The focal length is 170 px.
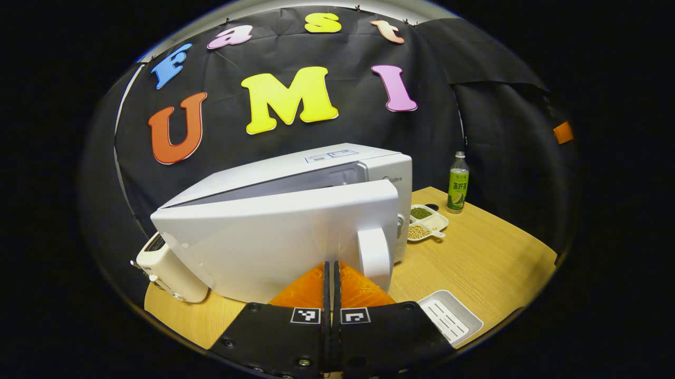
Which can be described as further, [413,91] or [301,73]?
[413,91]

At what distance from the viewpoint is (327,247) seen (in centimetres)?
14.3

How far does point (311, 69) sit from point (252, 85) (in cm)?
23.8

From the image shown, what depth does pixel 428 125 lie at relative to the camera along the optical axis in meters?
0.630

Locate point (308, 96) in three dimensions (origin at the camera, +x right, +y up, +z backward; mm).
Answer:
(-106, 407, -525)

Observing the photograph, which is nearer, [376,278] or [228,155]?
[376,278]

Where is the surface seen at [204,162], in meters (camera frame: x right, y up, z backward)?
(-0.472, 0.121, -0.456)

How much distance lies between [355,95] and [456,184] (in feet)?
1.704

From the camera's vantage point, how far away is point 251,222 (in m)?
0.128

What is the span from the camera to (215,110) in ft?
1.370

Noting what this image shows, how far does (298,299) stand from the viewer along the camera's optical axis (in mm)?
82

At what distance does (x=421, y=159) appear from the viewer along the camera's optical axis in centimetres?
68.1

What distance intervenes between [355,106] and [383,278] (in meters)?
0.651

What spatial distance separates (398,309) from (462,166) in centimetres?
45.0

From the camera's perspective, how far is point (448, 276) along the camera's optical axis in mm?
230

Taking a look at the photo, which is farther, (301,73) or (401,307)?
(301,73)

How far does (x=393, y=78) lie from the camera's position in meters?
0.551
